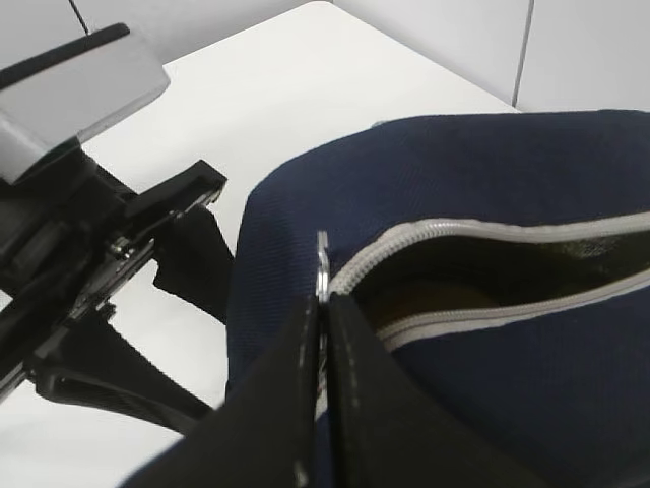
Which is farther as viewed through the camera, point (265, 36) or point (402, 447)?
point (265, 36)

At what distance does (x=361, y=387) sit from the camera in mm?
79

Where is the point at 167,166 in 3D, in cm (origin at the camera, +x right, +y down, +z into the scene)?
(-19.0, -7.0, 59.3)

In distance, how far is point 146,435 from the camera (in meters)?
0.372

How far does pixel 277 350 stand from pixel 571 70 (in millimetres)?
483

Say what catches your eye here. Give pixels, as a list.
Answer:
- bag [457,173]

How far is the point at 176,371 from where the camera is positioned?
40.6 cm

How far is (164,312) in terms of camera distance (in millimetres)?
447

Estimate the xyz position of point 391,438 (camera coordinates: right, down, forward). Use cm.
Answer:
(0.8, 2.8, 6.5)

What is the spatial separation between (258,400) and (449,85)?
0.593 meters

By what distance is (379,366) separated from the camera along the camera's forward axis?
0.085 m

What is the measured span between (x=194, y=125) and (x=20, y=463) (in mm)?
411

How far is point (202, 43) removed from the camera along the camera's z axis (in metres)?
0.812

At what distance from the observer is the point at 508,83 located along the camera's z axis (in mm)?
552

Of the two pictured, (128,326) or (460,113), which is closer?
(128,326)

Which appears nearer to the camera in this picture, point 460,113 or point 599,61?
point 599,61

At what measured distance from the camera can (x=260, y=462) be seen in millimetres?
60

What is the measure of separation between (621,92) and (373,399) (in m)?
0.464
